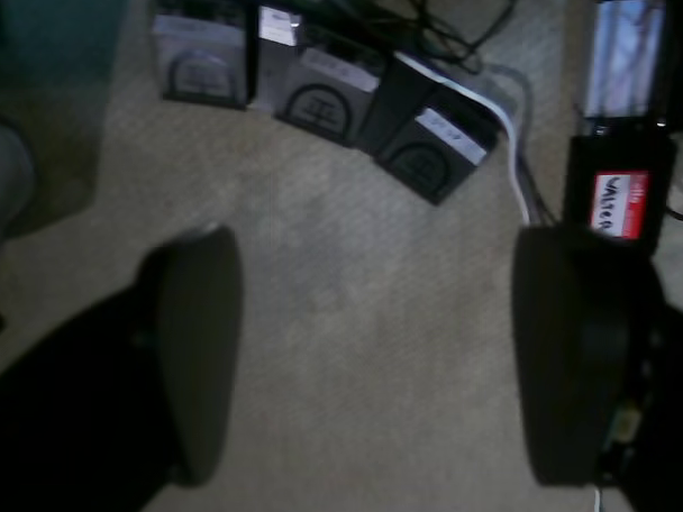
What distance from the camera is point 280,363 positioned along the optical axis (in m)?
0.733

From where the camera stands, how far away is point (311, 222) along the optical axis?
2.089 ft

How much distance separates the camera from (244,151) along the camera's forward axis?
60.8cm

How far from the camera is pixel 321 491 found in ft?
2.742

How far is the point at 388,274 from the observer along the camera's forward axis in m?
0.653

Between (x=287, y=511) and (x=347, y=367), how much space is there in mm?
289

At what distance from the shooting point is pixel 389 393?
734 mm

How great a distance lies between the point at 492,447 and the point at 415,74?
478 mm

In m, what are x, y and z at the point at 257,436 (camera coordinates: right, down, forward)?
(-0.108, 0.238, 0.799)

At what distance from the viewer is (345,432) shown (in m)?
0.775

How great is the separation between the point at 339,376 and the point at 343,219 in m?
0.210

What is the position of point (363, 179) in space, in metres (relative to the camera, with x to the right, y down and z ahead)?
(0.023, -0.074, 0.606)

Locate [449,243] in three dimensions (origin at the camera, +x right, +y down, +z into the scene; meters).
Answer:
(0.112, -0.012, 0.623)

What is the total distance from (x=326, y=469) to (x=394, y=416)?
138 mm

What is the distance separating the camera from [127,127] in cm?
61.2

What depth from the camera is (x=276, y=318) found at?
0.702 m

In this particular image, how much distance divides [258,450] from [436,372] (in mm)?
274
